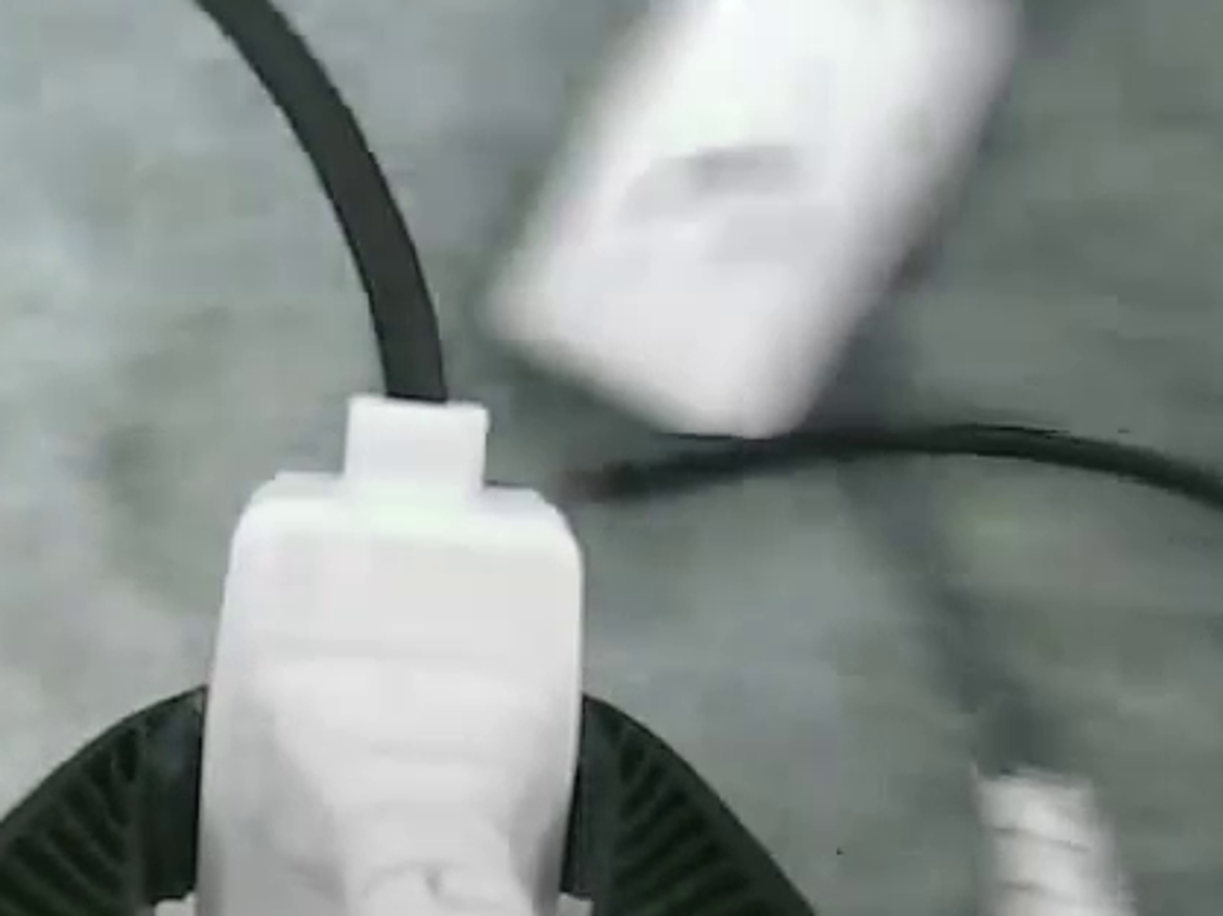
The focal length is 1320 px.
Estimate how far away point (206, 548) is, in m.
0.169
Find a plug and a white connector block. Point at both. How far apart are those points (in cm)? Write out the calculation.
Plug: at (776, 139), depth ≈ 13.3 cm
White connector block: at (399, 657), depth ≈ 11.5 cm
Offset across the image ≈ 6.3 cm
Depth offset = 13.3 − 11.5 = 1.8 cm
Distance = √(offset across the image² + depth offset²) = √(6.3² + 1.8²) = 6.6 cm
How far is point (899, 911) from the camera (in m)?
0.179
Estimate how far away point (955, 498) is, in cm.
16.4
